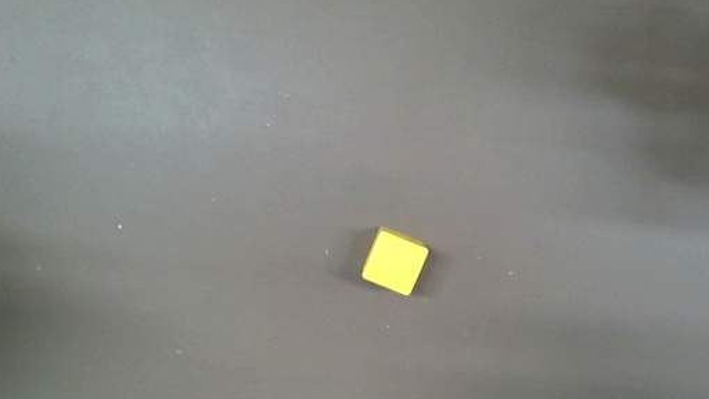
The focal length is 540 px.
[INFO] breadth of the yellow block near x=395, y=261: 2 in.
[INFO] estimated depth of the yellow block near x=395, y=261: 20 in.
